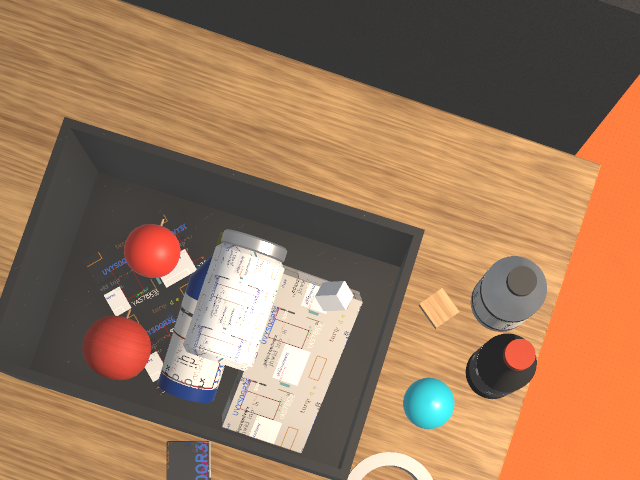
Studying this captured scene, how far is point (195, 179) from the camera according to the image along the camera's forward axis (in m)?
1.625

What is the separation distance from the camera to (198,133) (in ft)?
5.862

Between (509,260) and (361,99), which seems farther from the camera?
(361,99)

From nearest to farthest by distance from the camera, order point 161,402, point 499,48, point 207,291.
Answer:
1. point 207,291
2. point 161,402
3. point 499,48

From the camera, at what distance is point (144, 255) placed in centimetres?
167.1

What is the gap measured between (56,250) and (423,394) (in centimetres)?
42.8

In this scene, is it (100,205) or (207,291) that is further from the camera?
(100,205)

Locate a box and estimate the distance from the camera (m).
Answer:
(290, 365), 1.665 m

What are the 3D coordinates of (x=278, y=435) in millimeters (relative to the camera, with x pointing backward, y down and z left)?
(-1684, 212, 45)

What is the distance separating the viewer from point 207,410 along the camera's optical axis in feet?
5.684

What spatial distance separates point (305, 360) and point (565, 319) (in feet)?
3.274

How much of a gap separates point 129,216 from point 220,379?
0.227 meters

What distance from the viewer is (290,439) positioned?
1686mm

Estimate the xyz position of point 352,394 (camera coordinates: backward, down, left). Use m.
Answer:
(-1.737, 0.173, -0.036)

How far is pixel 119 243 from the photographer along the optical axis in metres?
1.733

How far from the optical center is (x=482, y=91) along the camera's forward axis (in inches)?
82.25

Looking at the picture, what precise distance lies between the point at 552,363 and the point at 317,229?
3.193ft

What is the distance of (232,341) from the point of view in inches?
61.33

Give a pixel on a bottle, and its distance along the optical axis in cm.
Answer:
[508, 293], 160.2 cm
